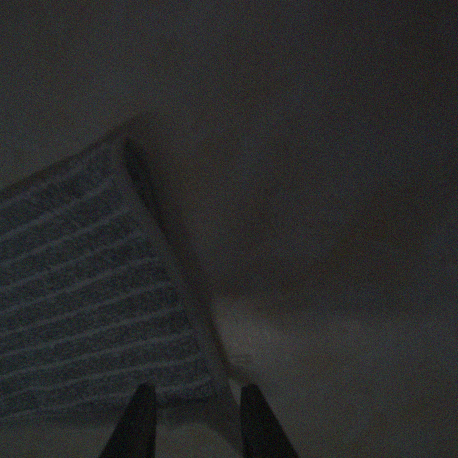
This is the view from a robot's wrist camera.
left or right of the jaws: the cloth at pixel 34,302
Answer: left
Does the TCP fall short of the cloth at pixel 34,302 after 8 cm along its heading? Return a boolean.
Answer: false
